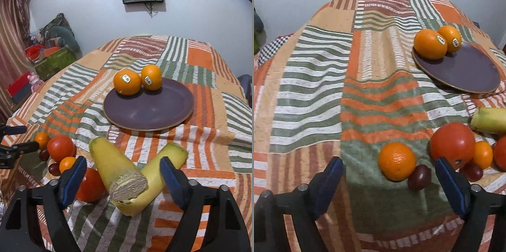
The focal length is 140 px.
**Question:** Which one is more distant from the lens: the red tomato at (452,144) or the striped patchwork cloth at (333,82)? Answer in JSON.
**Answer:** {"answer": "striped patchwork cloth"}

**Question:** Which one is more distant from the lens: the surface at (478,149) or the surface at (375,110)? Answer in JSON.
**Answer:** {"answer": "surface at (375,110)"}

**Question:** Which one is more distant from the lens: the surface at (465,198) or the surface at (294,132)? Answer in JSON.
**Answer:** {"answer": "surface at (294,132)"}

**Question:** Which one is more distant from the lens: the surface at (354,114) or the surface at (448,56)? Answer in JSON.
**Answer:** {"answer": "surface at (448,56)"}

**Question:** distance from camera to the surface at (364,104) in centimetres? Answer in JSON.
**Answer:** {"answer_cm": 19.5}

